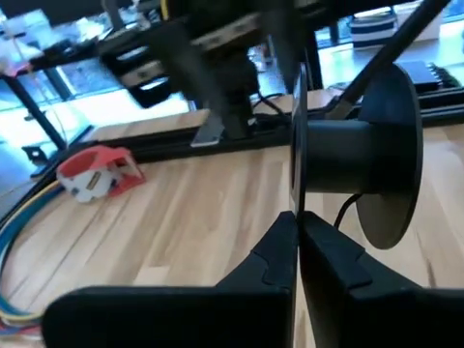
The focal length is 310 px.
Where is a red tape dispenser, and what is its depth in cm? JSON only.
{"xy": [99, 173], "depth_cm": 50.2}
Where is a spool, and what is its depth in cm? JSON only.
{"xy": [356, 156], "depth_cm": 12.1}
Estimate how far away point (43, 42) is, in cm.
213.3
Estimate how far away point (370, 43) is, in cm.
279.8
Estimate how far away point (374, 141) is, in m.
0.122
